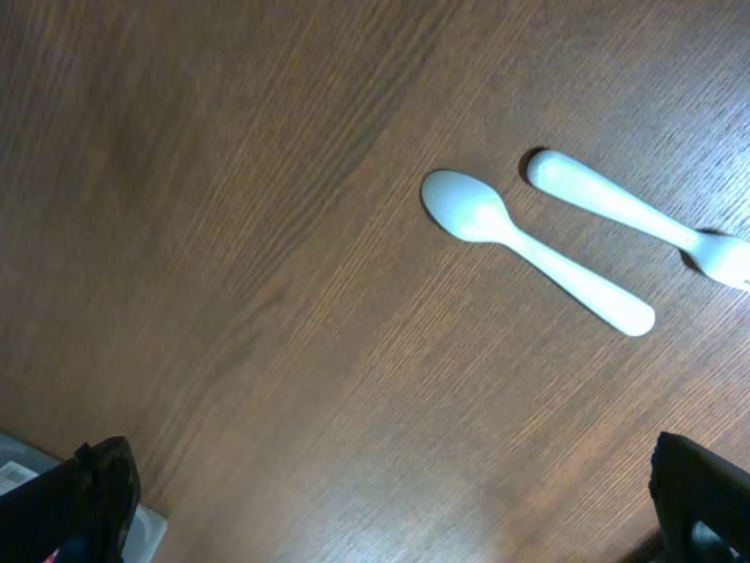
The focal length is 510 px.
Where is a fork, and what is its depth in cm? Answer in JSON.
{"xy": [732, 260], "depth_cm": 27.7}
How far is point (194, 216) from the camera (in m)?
0.313
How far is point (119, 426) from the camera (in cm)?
37.6
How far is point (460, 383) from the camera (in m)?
0.333
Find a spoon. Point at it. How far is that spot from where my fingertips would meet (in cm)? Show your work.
Where the fingertips would meet: pixel (380, 466), depth ≈ 9.5 cm
Spoon: pixel (464, 204), depth ≈ 28.2 cm
Forward = object depth − fingertip depth = 28.2 − 9.5 = 18.7 cm
Right of the fingertips ≈ 4.7 cm
Down from the fingertips ≈ -7.7 cm
Total distance = √(forward² + right² + down²) = √(18.7² + 4.7² + (-7.7)²) = 20.8 cm
